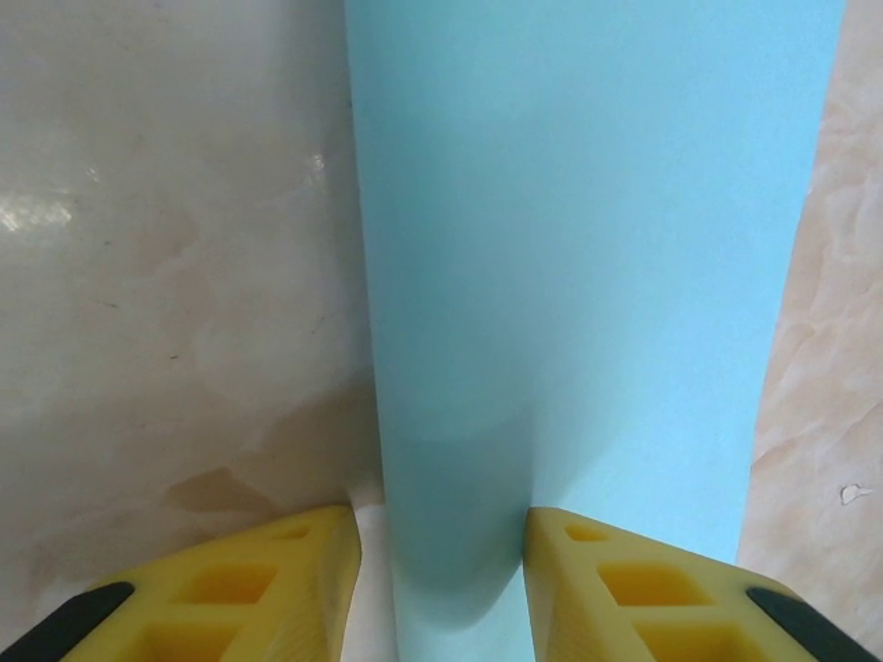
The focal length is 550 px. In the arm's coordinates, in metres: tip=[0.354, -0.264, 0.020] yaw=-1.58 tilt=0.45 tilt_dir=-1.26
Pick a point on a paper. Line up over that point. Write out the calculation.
Paper: at (580, 248)
Going straight down, the gripper lands at: (434, 529)
Gap right in the picture ≈ 0.026 m
Gap up in the picture ≈ 0.048 m
Picture right, in the arm's axes = (cos(yaw), sin(yaw)) = (cos(-1.58), sin(-1.58)) = (-0.009, -1.000)
Picture up, in the arm's axes = (-sin(yaw), cos(yaw)) = (1.000, -0.009)
Move = gap right · picture right + gap up · picture up = 0.026 · (-0.009, -1.000) + 0.048 · (1.000, -0.009) = (0.048, -0.026) m
New position = tip + move = (0.354, -0.264) + (0.048, -0.026) = (0.402, -0.290) m
Length of the move = √(0.048² + (-0.026)²) = 0.055 m
Lined up already (within 0.02 m)? 0.055 ≥ 0.02, so no
